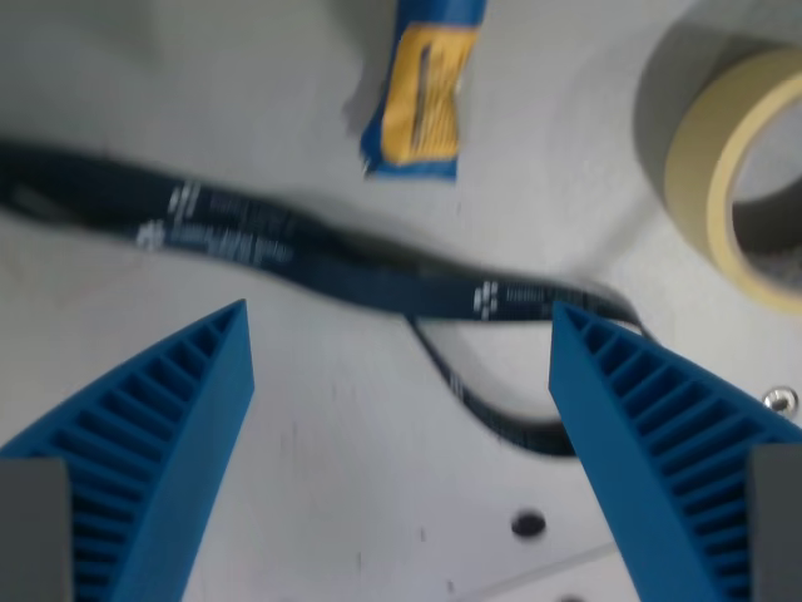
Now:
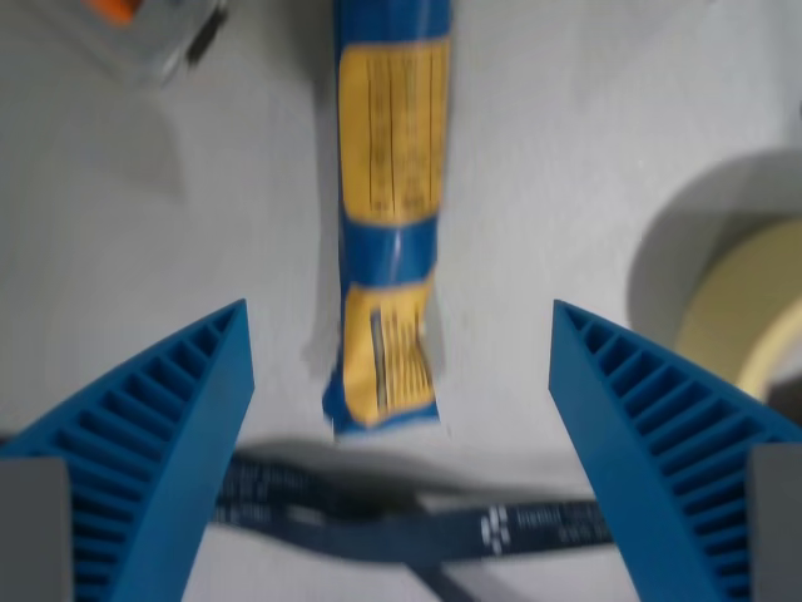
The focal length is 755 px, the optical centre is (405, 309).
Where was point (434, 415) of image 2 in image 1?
[452, 176]
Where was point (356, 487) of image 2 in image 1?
[368, 250]
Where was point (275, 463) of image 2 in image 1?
[300, 214]
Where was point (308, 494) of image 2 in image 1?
[327, 244]
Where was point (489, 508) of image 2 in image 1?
[483, 282]
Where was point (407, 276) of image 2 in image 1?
[460, 20]
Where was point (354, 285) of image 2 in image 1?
[411, 22]
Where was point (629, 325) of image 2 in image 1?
[631, 128]
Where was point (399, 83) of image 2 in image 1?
out of view
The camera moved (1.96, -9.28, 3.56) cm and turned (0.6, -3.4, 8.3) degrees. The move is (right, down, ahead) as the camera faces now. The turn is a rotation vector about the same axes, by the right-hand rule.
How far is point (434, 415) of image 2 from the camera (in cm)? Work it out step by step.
In image 1: (452, 176)
Lens distortion: small
Corrected for the turn = (452, 176) rotated by (-0.6, 3.4, -8.3) degrees = (478, 175)
Disparity in y = 175 - 415 = -240 px
Pixels from centre = 175 - 309 = -134 px
Depth = (focal length × move down - pixels from centre × move ahead) / disparity = (755 × (-9.28) - (-134) × 3.56) / (-240) = (-7006.4 - (-477.04)) / (-240) = -6529.36 / (-240) = 27.2 cm
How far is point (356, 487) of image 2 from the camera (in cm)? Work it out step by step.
In image 1: (368, 250)
Lens distortion: small
Corrected for the turn = (368, 250) rotated by (-0.6, 3.4, -8.3) degrees = (405, 261)
Disparity in y = 261 - 487 = -226 px
Pixels from centre = 261 - 309 = -48 px
Depth = (focal length × move down - pixels from centre × move ahead) / disparity = (755 × (-9.28) - (-48) × 3.56) / (-226) = (-7006.4 - (-170.88)) / (-226) = -6835.52 / (-226) = 30.2 cm
